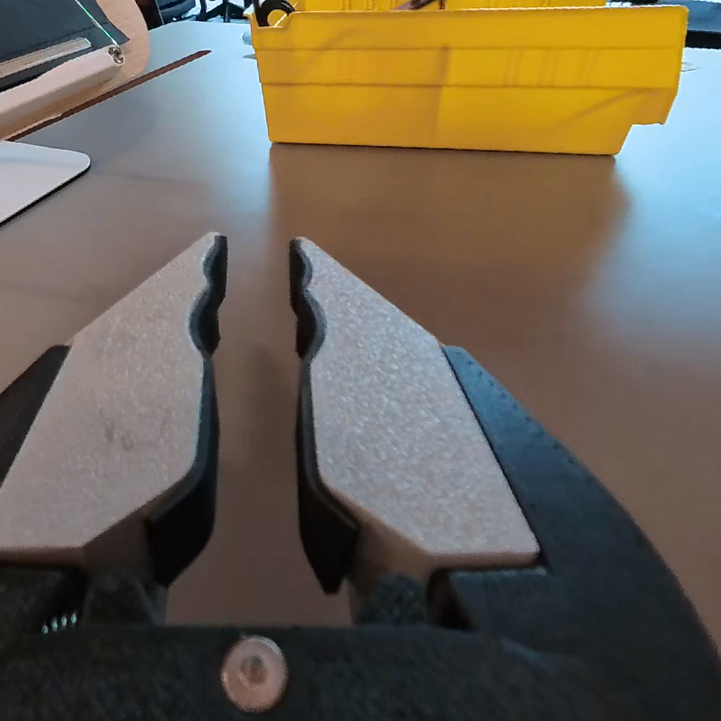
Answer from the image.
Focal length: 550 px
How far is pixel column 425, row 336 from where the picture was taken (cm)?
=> roughly 10.1 cm
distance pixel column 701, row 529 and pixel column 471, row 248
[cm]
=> roughly 17.6 cm
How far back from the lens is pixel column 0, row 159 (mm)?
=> roughly 395 mm
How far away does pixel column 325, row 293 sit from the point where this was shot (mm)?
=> roughly 108 mm
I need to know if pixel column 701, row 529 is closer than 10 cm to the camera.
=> no
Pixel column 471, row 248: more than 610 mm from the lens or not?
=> no
